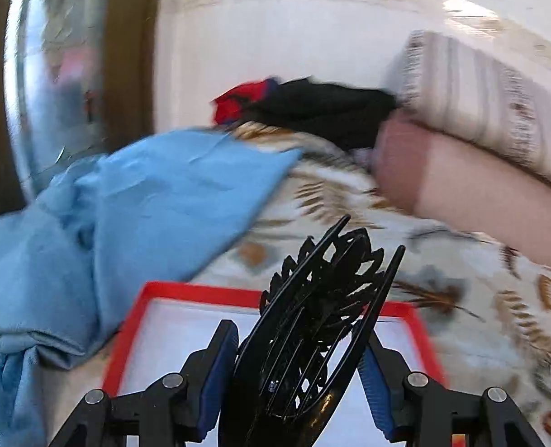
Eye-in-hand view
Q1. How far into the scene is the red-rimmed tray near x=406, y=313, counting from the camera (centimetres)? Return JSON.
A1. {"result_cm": 24.9}

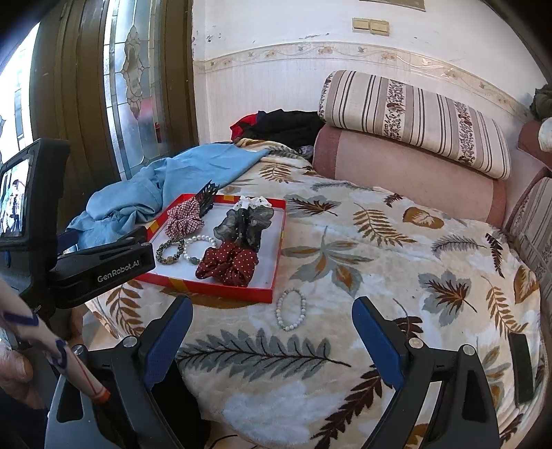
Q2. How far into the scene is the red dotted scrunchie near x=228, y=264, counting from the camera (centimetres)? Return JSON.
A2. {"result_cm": 30.5}

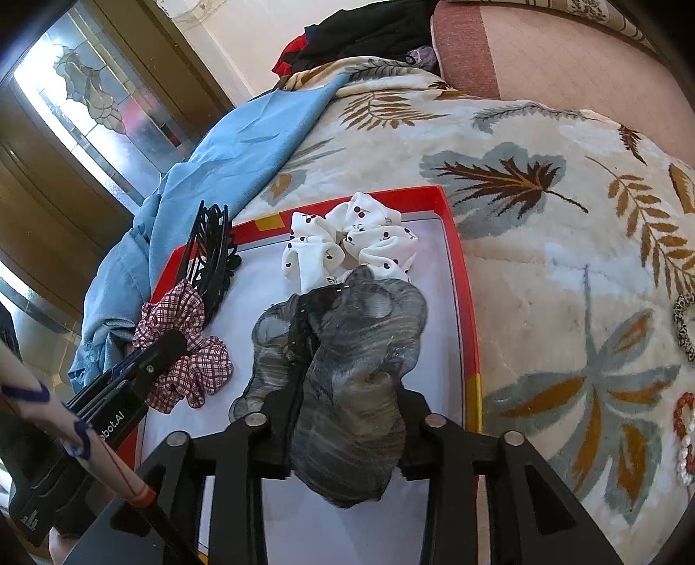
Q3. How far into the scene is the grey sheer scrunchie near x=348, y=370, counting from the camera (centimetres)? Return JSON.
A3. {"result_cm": 8.1}

